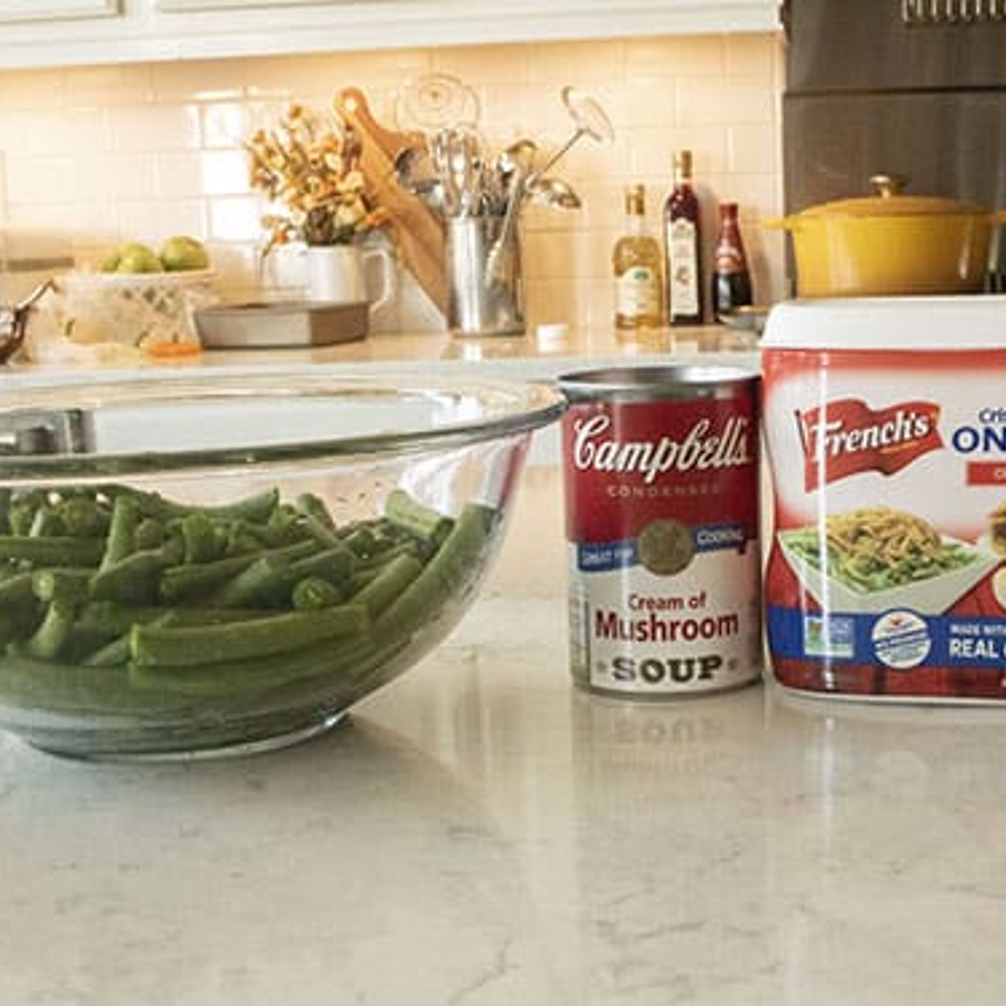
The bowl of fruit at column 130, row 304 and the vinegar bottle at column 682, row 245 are 0.8 m apart.
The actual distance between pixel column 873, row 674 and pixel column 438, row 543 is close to 0.3 m.
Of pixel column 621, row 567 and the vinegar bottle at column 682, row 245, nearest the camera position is pixel column 621, row 567.
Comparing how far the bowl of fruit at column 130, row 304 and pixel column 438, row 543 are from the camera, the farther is the bowl of fruit at column 130, row 304.
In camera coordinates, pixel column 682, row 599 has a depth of 2.0 m.
